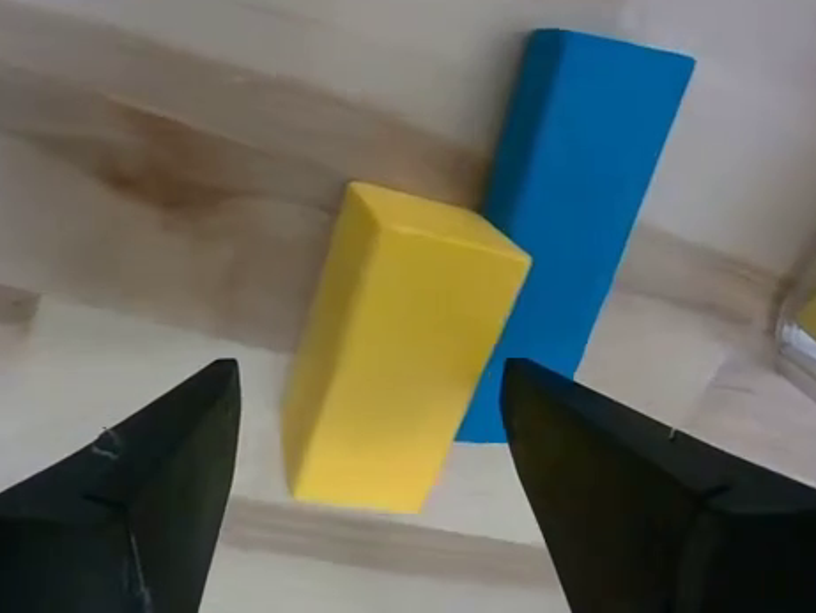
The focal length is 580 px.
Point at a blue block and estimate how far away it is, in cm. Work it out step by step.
Location: (572, 206)
Edges: (489, 441), (614, 39)
Size in pixels = √((614 - 489)² + (441 - 39)²) = 421 px
Actual size ≈ 9.0 cm
Distance = focal length × actual size / size in pixels = 580 × 9.0 / 421 = 12.4 cm
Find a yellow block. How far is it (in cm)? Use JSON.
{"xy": [399, 346], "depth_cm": 10.9}
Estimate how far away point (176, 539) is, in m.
0.071
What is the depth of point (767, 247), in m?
0.146
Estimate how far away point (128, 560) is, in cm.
5.8
